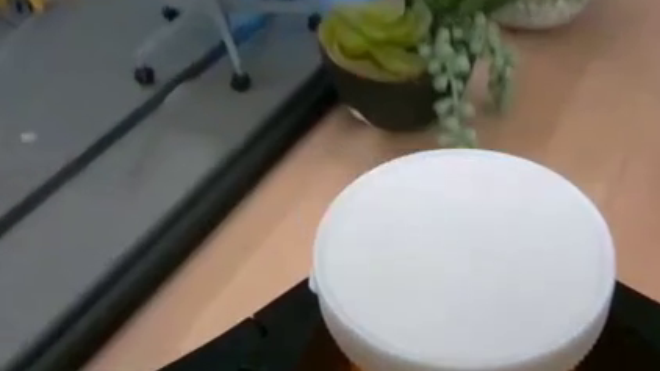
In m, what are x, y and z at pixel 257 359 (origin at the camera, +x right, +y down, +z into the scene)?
(-0.009, 0.021, 0.064)

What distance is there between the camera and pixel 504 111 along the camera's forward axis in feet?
1.085

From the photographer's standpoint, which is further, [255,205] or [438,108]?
[255,205]

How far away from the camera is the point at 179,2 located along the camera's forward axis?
219.3cm

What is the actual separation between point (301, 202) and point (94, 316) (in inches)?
4.76

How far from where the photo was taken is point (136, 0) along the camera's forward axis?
2.355 meters

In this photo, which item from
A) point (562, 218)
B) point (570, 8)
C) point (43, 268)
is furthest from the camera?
point (43, 268)

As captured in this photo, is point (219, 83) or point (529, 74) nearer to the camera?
point (529, 74)

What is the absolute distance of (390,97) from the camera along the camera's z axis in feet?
0.969

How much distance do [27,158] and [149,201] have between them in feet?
1.676

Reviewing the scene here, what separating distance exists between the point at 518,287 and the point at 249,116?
1690 millimetres

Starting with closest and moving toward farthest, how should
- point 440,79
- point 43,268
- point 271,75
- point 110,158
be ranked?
1. point 440,79
2. point 43,268
3. point 110,158
4. point 271,75

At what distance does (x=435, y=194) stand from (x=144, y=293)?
24.2cm

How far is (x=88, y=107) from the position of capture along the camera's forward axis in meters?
1.891

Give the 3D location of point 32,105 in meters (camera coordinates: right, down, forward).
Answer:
(-1.048, -0.284, 1.952)

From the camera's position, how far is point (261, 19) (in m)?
2.101

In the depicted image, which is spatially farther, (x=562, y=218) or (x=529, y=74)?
(x=529, y=74)

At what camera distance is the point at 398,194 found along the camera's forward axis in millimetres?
76

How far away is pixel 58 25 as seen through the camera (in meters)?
2.309

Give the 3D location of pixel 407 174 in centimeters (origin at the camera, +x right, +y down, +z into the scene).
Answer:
(1.2, -0.2, 7.9)

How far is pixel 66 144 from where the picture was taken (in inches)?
69.76

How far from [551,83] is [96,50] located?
83.78 inches

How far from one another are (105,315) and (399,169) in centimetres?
23.5
